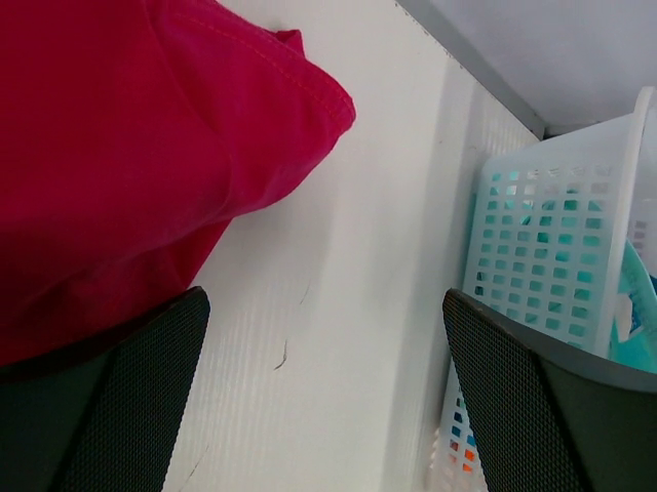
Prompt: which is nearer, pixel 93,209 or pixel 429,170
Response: Should be pixel 93,209.

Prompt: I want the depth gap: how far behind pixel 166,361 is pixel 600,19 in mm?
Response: I'd say 154 mm.

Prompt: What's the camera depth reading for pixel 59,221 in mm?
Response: Roughly 106 mm from the viewpoint.

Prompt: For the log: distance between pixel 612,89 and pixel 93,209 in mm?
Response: Around 419 mm, point to point.

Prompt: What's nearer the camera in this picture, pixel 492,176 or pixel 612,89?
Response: Should be pixel 492,176.

